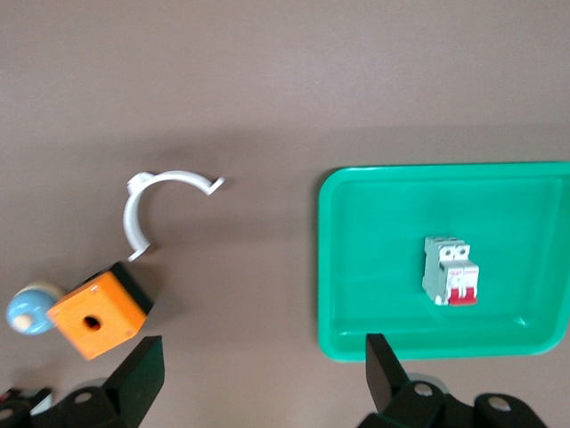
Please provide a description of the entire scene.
Several objects rest on a plain greyish-brown surface, including a green tray on the right that contains a small white and grey device with red at one end. On the left are a curved white piece, an orange and black block with a dark hole, and a rounded light blue object. Black gripper parts are visible along the bottom edge.

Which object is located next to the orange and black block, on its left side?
A rounded light blue object is next to the block.

How much is the width of the circuit breaker at (450, 270)? I need it in centimeters. Format: JSON
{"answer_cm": 6.7}

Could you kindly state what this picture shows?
The picture shows a view past black gripper fingers of a plain surface holding a green tray with a small electrical device in it, a curved white piece, an orange and black block, and a light blue rounded object.

